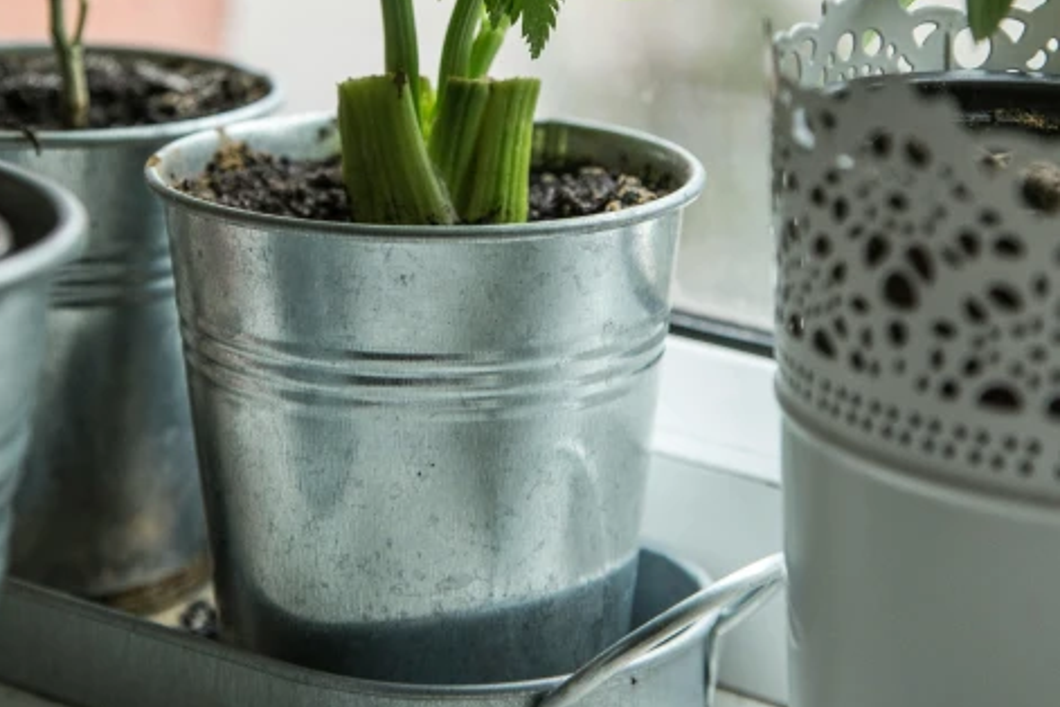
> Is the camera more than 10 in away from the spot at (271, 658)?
yep
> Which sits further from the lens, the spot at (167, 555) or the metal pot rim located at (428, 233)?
the spot at (167, 555)
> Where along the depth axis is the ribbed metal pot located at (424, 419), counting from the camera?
~25.3 in
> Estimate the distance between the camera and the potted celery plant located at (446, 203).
~26.0 in
